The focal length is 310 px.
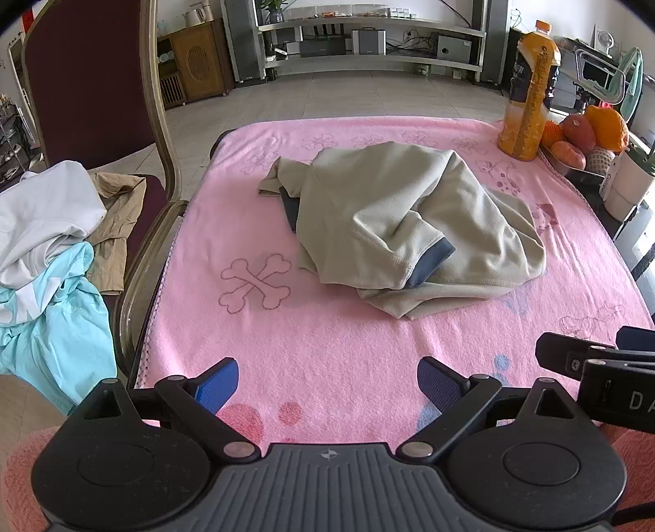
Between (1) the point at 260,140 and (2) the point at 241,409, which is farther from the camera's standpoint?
(1) the point at 260,140

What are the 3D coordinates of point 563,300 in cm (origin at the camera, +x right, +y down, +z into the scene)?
(29.4, 1.4, 30.6)

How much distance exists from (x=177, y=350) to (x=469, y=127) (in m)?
0.684

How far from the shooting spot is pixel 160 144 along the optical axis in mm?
430

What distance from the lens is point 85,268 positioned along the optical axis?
0.293 m

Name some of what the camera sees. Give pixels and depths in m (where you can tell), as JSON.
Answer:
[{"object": "pink towel", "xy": [328, 340], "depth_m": 0.299}, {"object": "chair", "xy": [98, 82]}, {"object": "orange juice bottle", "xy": [529, 85], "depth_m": 0.365}, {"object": "crumpled beige shirt", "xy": [392, 220], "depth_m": 0.306}]

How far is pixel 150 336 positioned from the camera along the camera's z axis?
30.9 centimetres

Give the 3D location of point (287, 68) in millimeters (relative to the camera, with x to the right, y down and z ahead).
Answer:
(-335, -1713, 1896)

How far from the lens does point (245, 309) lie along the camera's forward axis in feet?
1.066

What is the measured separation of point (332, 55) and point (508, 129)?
6.361 ft

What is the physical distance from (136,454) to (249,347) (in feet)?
0.826

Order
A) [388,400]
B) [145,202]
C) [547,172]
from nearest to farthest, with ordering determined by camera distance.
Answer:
[388,400], [145,202], [547,172]

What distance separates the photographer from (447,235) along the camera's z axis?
331mm

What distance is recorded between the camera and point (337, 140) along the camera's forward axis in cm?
52.6

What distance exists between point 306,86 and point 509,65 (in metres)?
1.593

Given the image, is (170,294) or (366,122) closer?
(170,294)

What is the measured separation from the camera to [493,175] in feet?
1.487

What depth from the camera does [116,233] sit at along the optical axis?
32.7cm
